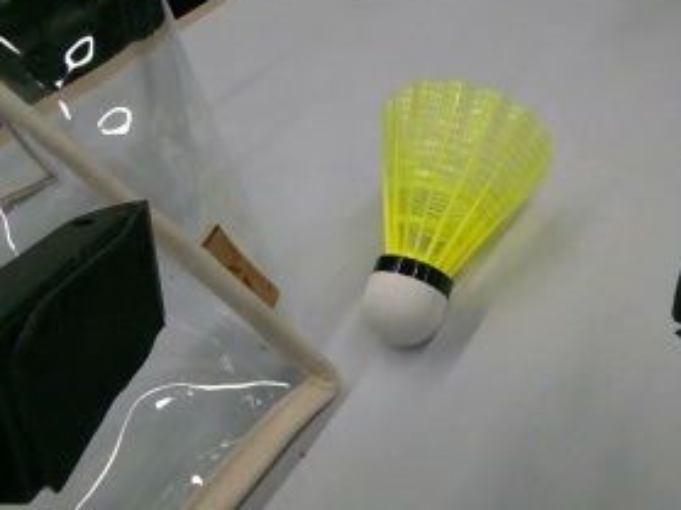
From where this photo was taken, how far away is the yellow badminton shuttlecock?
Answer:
0.17 m.
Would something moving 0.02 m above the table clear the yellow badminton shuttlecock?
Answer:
No.
